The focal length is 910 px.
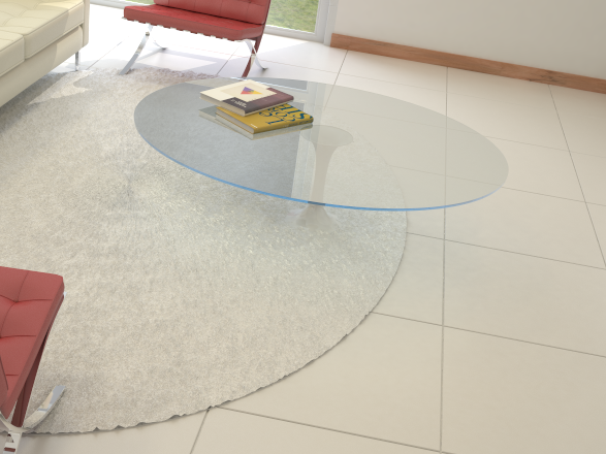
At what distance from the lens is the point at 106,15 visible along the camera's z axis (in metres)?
6.32

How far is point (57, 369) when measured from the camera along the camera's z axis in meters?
2.78

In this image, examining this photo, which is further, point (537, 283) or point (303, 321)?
point (537, 283)

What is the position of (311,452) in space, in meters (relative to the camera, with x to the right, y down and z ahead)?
(0.02, 0.64, 2.62)

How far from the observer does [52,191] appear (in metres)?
3.84

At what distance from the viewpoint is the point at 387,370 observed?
3.02 m

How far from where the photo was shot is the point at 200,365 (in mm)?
2902

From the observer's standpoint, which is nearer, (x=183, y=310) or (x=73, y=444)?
(x=73, y=444)

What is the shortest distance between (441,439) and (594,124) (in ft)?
11.2

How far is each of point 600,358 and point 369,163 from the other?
3.64 ft

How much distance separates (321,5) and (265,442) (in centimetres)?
428

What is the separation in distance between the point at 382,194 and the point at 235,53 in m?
2.94

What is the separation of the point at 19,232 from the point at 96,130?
3.64ft

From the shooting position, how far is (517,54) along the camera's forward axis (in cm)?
622

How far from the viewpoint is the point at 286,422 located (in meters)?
2.72

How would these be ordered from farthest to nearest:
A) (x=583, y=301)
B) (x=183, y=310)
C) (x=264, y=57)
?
1. (x=264, y=57)
2. (x=583, y=301)
3. (x=183, y=310)

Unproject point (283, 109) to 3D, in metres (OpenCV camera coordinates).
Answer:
(-0.08, -0.50, 3.86)

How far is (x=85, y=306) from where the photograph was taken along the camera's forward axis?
311 cm

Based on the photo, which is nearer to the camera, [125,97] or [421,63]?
[125,97]

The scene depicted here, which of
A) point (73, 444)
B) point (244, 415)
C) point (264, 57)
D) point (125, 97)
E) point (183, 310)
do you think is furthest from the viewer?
point (264, 57)

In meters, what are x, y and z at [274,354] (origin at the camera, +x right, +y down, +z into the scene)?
(-0.09, 0.42, 3.00)

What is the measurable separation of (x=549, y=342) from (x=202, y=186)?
165 cm

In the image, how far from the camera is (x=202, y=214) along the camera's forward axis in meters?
3.84
